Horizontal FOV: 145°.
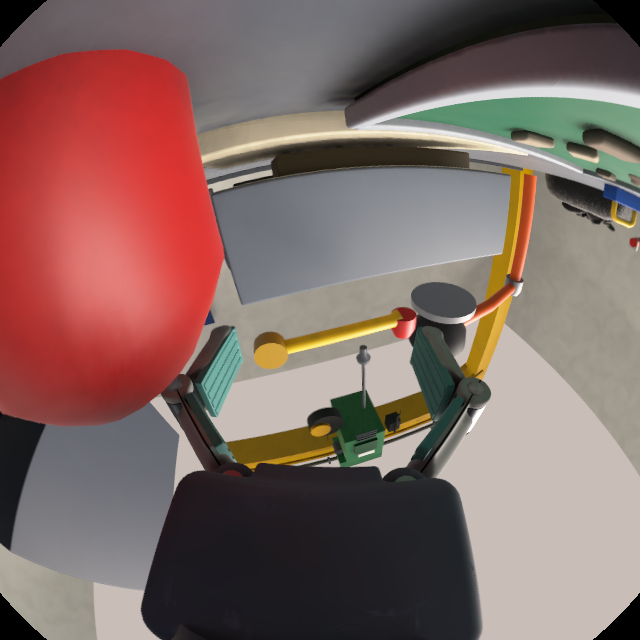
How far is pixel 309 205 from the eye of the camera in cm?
13.0

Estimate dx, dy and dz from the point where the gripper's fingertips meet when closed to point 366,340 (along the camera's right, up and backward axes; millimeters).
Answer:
(877, -375, -4597)

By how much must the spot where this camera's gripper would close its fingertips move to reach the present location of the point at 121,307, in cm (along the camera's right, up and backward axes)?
(-3.1, 1.5, 10.8)

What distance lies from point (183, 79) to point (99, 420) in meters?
0.071

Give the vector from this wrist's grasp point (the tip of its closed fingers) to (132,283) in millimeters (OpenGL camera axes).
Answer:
(-30, 18, 107)

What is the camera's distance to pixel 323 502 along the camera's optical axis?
4.4cm

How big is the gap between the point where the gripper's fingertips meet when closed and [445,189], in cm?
12.8

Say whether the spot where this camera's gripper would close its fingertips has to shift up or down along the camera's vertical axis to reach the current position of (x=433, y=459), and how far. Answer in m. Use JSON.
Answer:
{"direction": "down", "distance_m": 0.032}

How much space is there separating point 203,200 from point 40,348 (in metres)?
0.040

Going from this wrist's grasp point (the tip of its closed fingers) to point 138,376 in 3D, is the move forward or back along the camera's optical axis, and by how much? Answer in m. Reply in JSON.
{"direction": "back", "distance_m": 0.100}

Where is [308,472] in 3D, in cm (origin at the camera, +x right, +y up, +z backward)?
(-0.3, -3.8, -5.5)

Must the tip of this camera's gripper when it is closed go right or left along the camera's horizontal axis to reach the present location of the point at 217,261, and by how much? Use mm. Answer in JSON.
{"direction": "left", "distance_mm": 25}

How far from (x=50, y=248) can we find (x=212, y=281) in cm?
3.3

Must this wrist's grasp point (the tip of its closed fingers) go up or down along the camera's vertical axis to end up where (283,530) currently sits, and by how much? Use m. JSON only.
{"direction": "down", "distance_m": 0.029}

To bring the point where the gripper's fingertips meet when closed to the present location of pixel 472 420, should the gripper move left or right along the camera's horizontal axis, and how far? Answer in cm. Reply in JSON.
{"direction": "right", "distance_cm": 5.9}

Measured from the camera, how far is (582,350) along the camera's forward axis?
9.063ft

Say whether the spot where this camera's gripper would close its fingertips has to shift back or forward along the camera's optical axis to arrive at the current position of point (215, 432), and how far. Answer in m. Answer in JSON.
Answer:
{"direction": "back", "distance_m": 0.062}

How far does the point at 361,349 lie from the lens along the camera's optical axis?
1.790m

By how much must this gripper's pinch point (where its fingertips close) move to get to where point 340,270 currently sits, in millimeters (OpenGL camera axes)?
(10, 44, -21)

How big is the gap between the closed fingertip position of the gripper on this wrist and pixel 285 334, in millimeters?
4149
